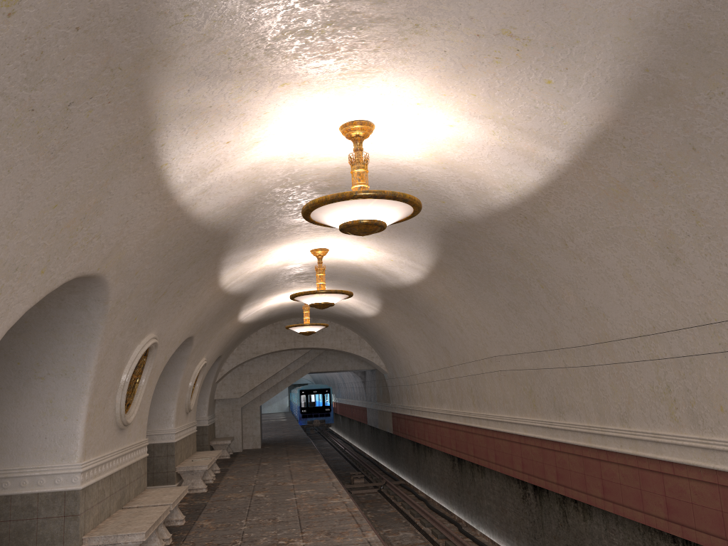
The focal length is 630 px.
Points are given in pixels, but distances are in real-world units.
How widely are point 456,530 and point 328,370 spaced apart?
1003cm

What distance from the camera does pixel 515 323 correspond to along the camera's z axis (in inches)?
340

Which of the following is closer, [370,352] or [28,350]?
[28,350]

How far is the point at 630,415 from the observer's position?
21.3ft

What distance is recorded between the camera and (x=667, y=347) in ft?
18.6

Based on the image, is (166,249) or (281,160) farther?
(166,249)

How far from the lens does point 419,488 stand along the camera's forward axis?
16912 mm

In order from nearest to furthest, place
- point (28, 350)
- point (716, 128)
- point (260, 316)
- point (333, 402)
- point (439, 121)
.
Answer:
1. point (716, 128)
2. point (439, 121)
3. point (28, 350)
4. point (260, 316)
5. point (333, 402)

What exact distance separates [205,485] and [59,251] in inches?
355

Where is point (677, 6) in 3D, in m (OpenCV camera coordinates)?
(1.64, -1.39, 3.30)

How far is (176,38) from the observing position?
3353mm

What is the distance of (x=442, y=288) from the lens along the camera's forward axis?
10.1m

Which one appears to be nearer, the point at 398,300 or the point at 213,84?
the point at 213,84

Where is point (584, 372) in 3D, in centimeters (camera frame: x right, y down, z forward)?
(256, 116, 731)

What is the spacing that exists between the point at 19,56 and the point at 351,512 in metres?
8.06

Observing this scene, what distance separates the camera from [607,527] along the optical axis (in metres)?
7.26

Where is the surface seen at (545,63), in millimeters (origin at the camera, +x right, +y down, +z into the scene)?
(1191, -1373, 4134)

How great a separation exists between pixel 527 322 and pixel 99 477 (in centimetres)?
546

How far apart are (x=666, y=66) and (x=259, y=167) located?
11.4 ft

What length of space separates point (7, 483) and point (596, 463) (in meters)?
6.27

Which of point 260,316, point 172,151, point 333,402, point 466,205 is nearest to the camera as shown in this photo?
point 172,151

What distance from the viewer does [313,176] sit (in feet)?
21.4

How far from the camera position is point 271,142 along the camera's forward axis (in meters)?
5.33
